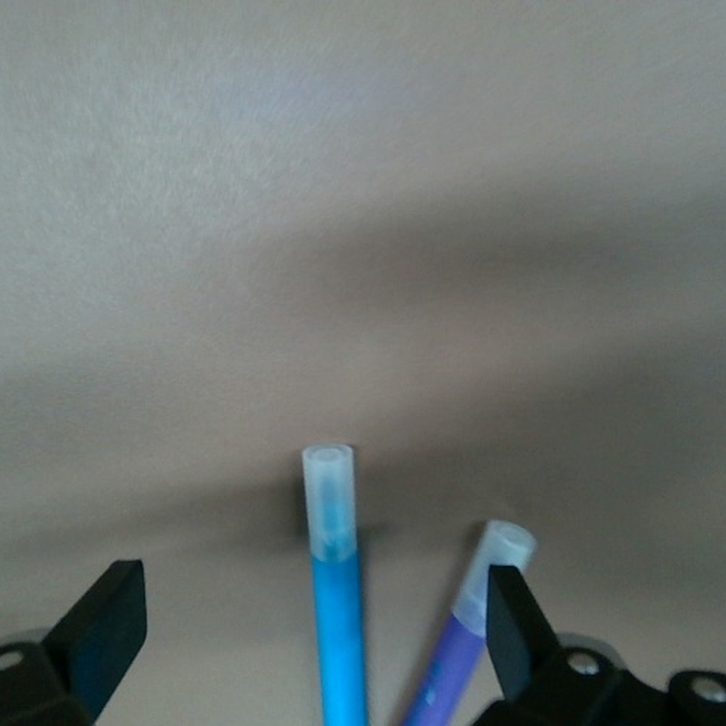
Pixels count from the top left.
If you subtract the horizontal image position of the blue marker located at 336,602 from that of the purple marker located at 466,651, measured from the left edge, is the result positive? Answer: yes
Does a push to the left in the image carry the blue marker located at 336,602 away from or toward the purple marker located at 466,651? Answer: away from
